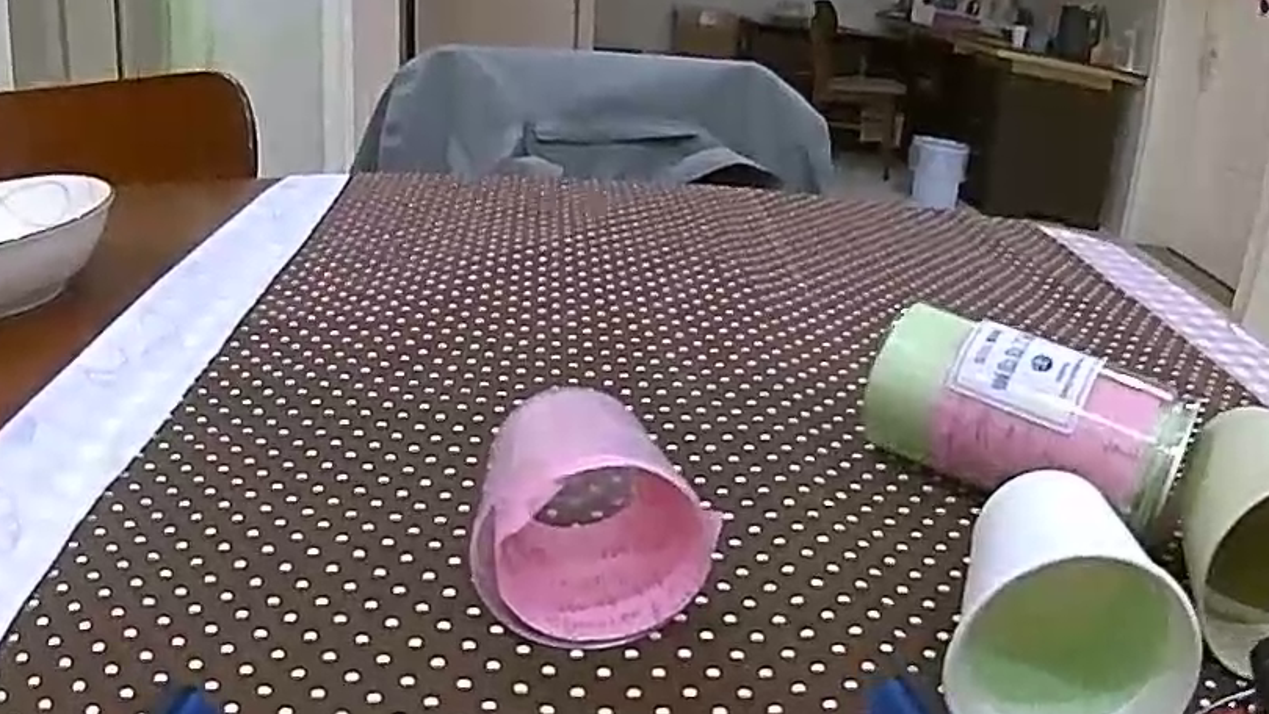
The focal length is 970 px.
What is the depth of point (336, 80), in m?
2.29
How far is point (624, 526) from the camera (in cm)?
29.5
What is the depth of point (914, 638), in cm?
29.5
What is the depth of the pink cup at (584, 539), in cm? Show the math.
Actual size ≈ 7.8 cm
Opposite edges: (497, 434), (657, 627)
Size in the image = √((657 − 497)² + (627 − 434)²) = 251 px
Depth = focal length × actual size ÷ size in the image = 970 × 7.8 ÷ 251 = 30.1 cm
